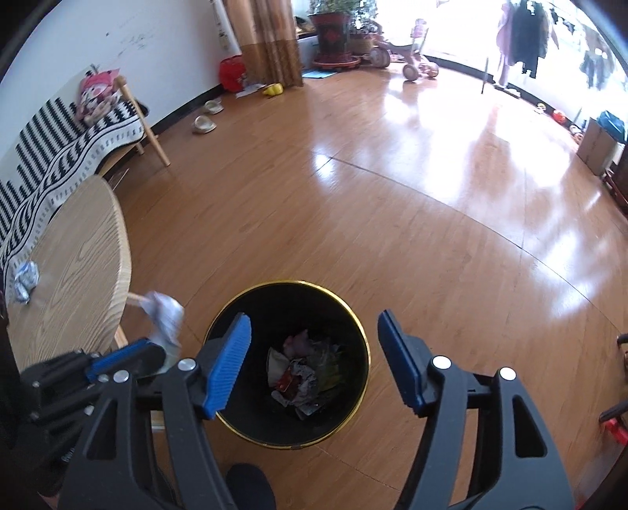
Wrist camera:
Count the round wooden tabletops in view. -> There is one round wooden tabletop.
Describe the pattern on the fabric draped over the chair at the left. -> Black and white geometric pattern
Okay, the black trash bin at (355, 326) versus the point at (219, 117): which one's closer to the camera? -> The black trash bin at (355, 326)
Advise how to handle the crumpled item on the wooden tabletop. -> Close the gripper around it gently and lift it straight up off the table.
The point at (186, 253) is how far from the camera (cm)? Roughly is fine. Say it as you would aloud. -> Seventy-six centimetres
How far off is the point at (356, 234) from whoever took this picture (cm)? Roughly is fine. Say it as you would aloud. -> Seventy-one centimetres
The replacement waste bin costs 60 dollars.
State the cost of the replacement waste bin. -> The replacement waste bin costs 60 dollars.
